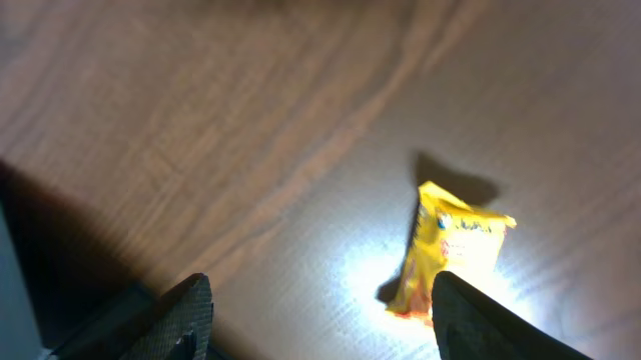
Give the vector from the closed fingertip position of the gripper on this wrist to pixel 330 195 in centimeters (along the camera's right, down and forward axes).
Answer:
(0.9, -2.2, 14.3)

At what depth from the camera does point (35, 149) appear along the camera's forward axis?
0.26 meters

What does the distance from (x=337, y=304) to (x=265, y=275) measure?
2.43 inches

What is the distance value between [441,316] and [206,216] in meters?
0.21

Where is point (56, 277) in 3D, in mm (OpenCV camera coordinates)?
(-237, 90, 292)

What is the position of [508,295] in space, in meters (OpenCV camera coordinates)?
(0.141, 0.087, 0.239)

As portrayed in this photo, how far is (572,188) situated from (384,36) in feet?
0.53

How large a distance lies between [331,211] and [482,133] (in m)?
0.12

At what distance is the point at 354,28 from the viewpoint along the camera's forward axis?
208 mm

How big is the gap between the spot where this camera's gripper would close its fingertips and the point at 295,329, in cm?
19.9

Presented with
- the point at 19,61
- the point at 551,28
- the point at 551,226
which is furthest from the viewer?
the point at 19,61

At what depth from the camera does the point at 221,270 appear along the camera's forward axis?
266 mm

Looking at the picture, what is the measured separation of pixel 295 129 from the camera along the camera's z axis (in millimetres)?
229

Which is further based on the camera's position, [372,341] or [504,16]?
[372,341]

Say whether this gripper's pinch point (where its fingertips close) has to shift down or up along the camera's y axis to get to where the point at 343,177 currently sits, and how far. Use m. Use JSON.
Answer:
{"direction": "up", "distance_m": 0.036}

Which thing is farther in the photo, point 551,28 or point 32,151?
point 32,151

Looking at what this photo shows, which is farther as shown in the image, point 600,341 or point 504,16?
point 600,341

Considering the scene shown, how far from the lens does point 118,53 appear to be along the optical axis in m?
0.23

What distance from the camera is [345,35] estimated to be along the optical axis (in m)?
0.21

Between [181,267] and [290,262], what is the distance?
3.71 inches

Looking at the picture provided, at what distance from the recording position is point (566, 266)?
0.747ft

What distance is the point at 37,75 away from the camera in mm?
246

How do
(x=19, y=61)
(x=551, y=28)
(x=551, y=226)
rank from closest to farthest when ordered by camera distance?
(x=551, y=28), (x=551, y=226), (x=19, y=61)

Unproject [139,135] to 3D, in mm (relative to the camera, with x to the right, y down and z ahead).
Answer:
(-136, -33, 246)

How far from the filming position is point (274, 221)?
0.25 meters

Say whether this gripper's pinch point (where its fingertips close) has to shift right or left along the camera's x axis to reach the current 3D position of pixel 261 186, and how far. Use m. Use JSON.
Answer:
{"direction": "left", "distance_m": 0.041}

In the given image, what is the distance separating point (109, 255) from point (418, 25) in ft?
0.99
